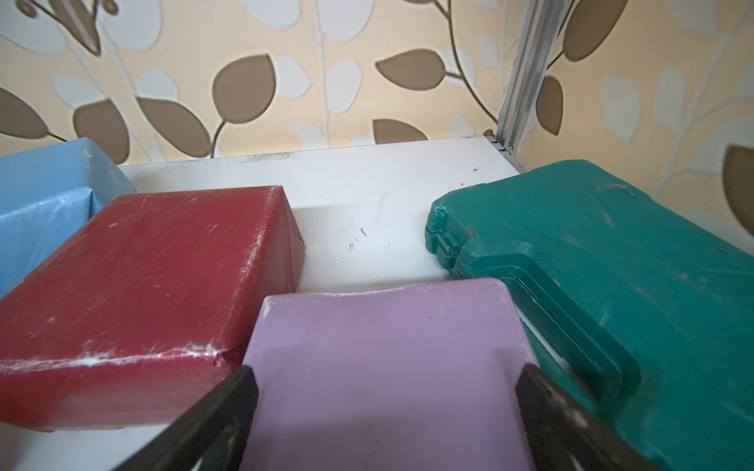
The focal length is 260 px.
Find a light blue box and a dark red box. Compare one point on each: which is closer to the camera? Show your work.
Light blue box: pixel (74, 187), depth ≈ 22.3 cm
Dark red box: pixel (127, 324), depth ≈ 13.5 cm
Depths: 13.5 < 22.3
Closer: dark red box
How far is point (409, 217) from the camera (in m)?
0.32
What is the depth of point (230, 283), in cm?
15.4
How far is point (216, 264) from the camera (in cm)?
16.5
